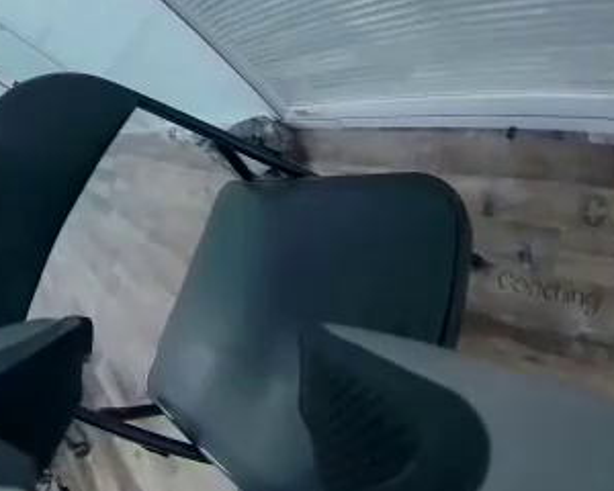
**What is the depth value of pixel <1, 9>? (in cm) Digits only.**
67

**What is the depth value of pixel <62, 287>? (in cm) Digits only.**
178

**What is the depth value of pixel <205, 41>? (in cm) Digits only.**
74

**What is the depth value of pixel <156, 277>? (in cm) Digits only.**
128

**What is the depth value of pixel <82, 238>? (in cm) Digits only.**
185

